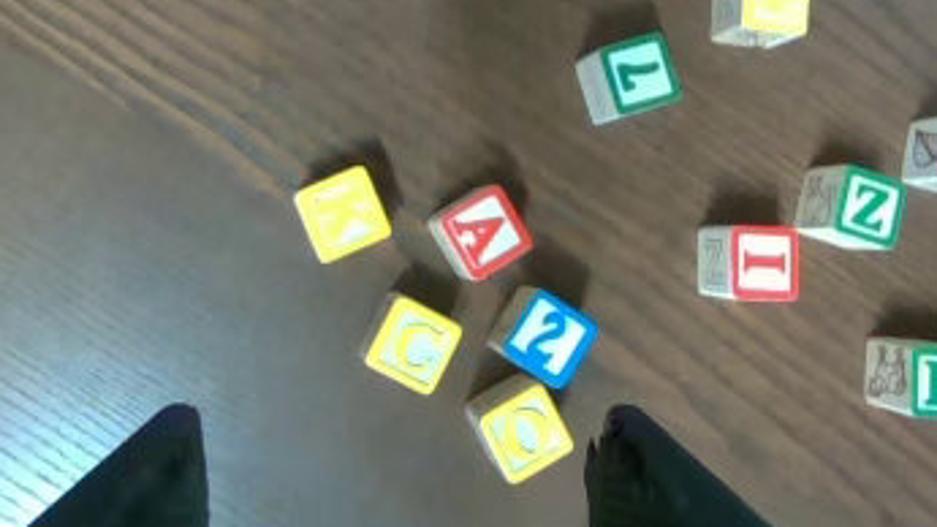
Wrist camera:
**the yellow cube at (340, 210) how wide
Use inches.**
1 in

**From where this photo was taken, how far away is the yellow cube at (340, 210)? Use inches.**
14 in

